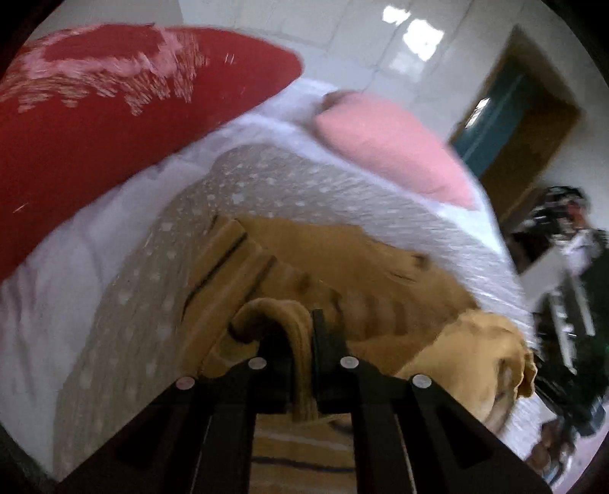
From the lens, the mustard striped garment at x=327, y=258 is about 27.0 centimeters away.
Between the pink pillow at x=396, y=152 and the spot at x=188, y=220, the one more in the foreground is the spot at x=188, y=220.
Between the pink pillow at x=396, y=152 and the mustard striped garment at x=327, y=258, the distance is 27.6 centimeters.
When the spot at x=192, y=262 and the spot at x=319, y=104 are compared by distance to the camera, the closer is the spot at x=192, y=262.
The spot at x=429, y=130 appears at a camera distance of 41.9 centimeters.
